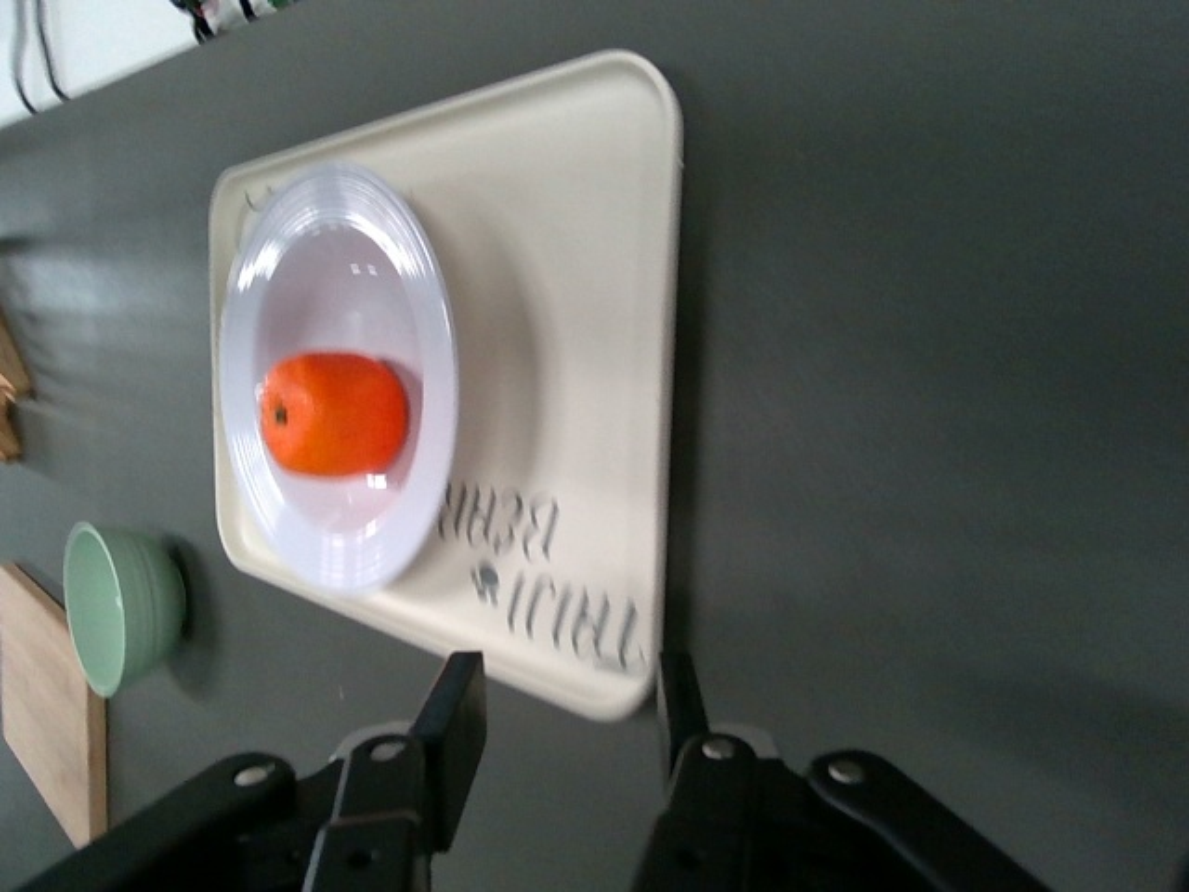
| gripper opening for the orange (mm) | 71 |
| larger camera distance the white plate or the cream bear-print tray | white plate |
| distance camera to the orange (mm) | 344 |
